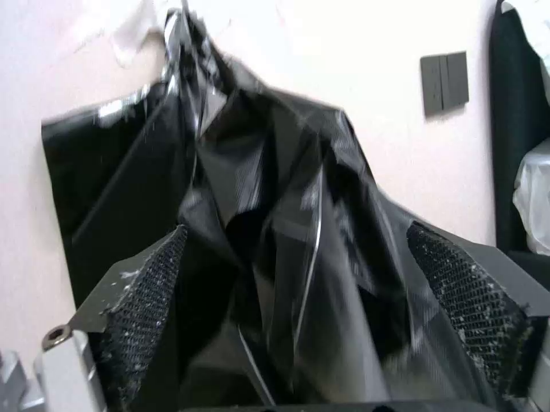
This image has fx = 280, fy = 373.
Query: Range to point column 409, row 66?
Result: 20.2 in
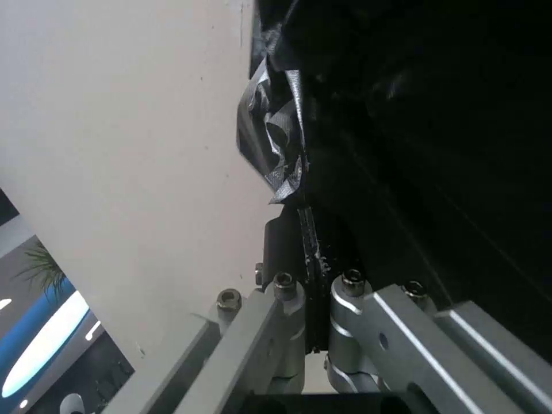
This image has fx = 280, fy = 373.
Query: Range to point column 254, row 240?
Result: 15.7 in
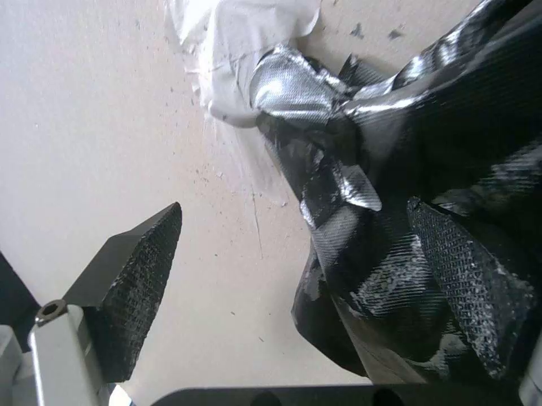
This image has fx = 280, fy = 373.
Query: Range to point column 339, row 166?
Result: 5.5 in
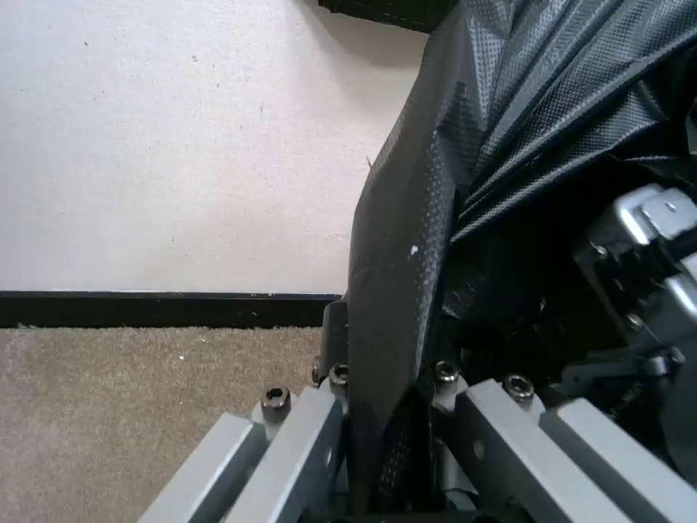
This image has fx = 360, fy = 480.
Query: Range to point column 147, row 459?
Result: 17.9 in
